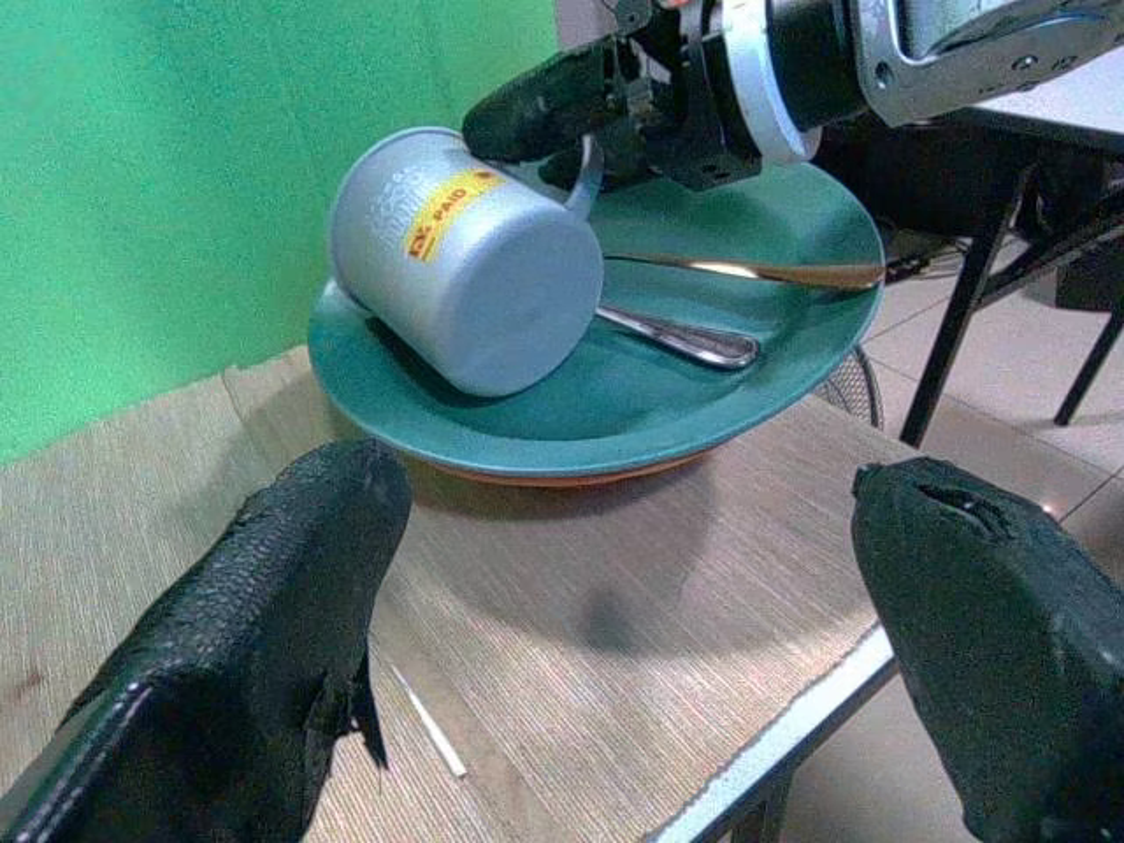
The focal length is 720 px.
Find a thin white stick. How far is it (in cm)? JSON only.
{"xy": [445, 747], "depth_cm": 21.7}
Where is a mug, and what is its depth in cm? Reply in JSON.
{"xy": [476, 262], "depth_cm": 22.8}
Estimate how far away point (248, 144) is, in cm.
34.2
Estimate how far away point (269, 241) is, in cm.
36.8
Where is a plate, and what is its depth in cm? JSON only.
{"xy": [775, 334], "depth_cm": 27.2}
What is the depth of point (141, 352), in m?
0.360
